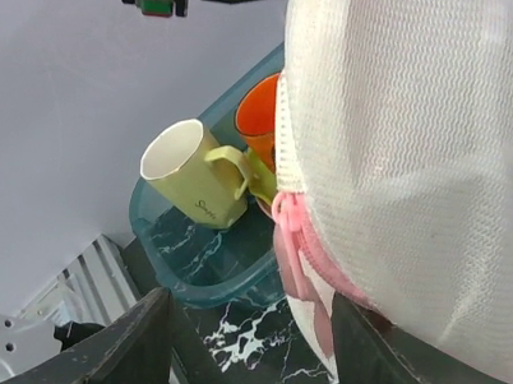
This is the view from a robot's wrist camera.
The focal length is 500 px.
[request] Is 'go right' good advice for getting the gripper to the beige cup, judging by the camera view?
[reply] No.
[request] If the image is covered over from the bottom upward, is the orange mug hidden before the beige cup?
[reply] No.
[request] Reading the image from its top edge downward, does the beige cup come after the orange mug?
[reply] Yes.
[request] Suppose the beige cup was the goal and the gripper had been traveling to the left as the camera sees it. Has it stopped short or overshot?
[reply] Stopped short.
